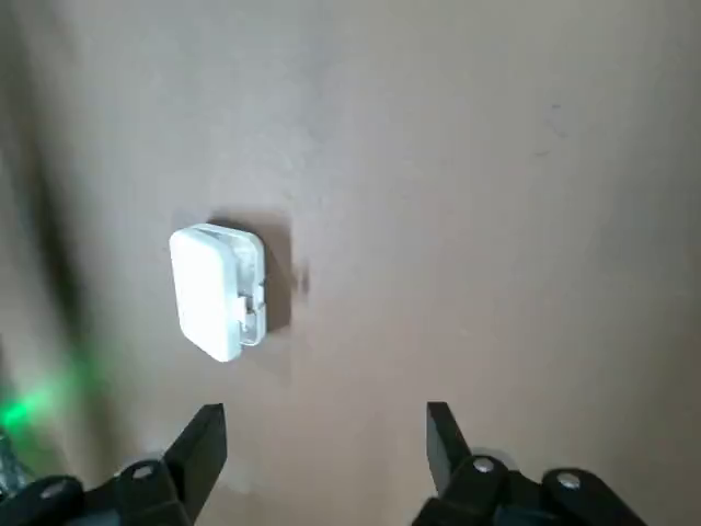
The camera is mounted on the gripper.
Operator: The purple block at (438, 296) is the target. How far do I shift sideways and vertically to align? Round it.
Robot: not in this picture
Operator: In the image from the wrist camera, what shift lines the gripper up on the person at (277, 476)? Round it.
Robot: not found
